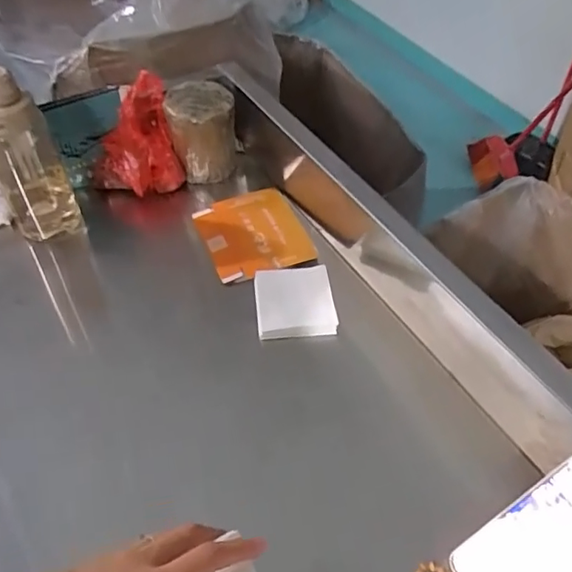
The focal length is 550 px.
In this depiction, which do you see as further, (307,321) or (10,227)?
(10,227)

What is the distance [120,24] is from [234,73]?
0.28 meters

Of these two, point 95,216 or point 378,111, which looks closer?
point 95,216

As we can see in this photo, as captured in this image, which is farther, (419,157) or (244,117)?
(419,157)

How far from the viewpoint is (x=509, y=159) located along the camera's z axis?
6.900 feet

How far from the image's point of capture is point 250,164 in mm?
868

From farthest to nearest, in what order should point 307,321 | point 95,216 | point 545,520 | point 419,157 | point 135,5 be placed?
point 419,157
point 135,5
point 95,216
point 307,321
point 545,520

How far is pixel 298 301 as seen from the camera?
0.65 m

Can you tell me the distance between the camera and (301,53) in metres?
1.43

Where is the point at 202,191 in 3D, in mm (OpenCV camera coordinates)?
(-124, -140, 819)

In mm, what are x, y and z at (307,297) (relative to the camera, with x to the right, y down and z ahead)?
(25, 14, 656)

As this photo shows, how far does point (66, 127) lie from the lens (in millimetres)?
748

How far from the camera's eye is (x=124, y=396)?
0.65 m

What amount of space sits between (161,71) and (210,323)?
444 millimetres

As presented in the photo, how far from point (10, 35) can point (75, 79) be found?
0.33m

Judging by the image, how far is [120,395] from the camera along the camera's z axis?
654 mm

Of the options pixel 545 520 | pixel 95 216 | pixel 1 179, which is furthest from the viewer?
pixel 95 216

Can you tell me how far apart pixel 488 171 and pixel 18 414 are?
195.4 centimetres

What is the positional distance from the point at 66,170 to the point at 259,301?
0.34m

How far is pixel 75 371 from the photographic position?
2.174ft

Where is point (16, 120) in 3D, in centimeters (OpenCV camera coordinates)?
(-30.1, -18.5, 62.6)

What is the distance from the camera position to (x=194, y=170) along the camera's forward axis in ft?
2.59

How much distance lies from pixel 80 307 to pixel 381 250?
400 mm
